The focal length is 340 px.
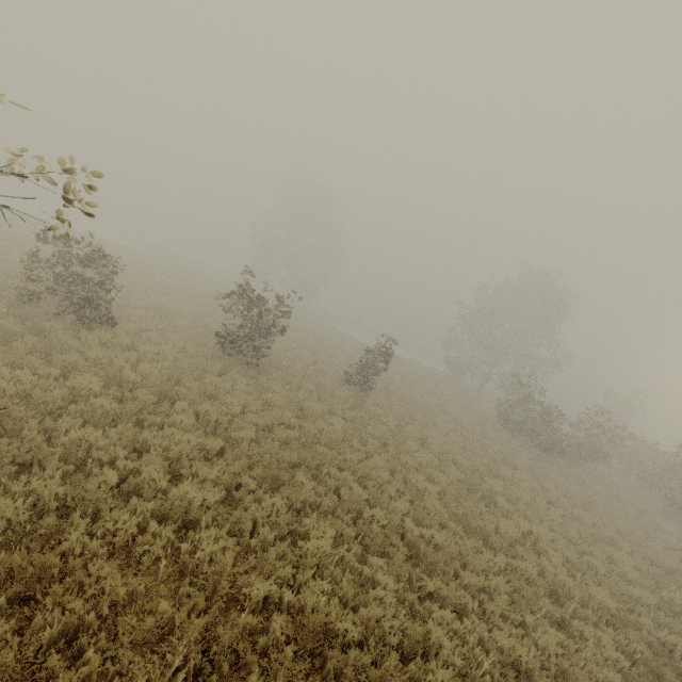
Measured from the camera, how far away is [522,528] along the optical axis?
9898 millimetres

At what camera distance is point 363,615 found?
508 centimetres

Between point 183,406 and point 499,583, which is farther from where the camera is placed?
point 183,406

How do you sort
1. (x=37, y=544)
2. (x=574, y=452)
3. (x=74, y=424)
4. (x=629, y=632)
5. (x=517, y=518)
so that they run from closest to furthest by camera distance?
1. (x=37, y=544)
2. (x=74, y=424)
3. (x=629, y=632)
4. (x=517, y=518)
5. (x=574, y=452)

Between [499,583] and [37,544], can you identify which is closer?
[37,544]

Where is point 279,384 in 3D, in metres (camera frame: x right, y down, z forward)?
(-2.58, 1.82, 14.36)

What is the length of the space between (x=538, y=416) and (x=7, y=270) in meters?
28.2

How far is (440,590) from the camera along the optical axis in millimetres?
6395

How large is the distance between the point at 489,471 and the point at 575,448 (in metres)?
13.0

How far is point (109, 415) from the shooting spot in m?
7.86

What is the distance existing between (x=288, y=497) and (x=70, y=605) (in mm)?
4133

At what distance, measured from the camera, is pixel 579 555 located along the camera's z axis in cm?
982

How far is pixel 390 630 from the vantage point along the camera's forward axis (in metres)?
4.91

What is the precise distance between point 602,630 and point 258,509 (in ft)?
26.1

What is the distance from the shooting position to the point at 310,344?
24812mm

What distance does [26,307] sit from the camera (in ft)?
34.7

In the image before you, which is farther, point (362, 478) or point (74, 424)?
point (362, 478)

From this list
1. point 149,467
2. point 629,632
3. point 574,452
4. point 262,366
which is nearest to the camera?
point 149,467

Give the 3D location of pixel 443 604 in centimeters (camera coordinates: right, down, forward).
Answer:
(196, 502, 648)

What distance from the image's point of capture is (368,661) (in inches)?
179

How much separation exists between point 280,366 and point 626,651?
46.7 ft

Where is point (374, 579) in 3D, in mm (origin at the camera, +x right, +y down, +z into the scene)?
(618, 4382, 6273)

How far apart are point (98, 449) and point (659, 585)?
16.0 m
